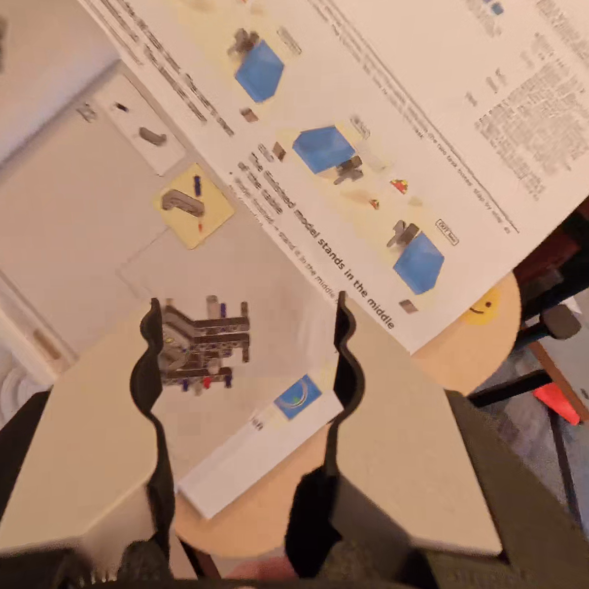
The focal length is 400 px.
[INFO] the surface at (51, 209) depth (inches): 7.8
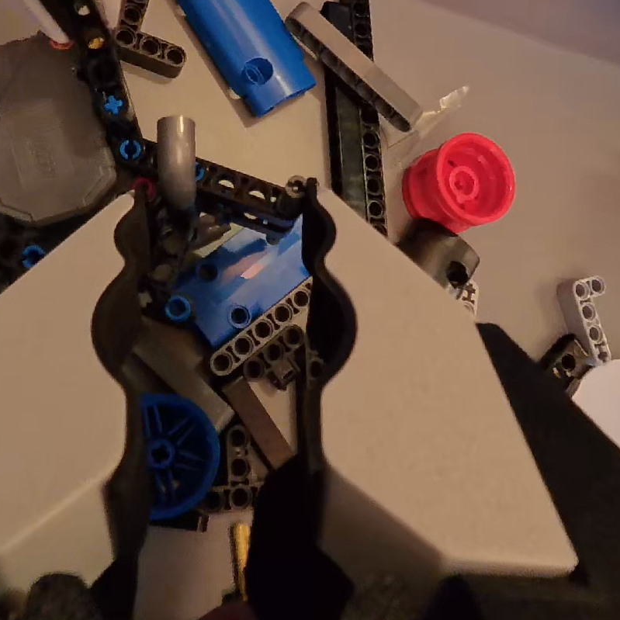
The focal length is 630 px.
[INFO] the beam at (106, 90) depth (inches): 5.2
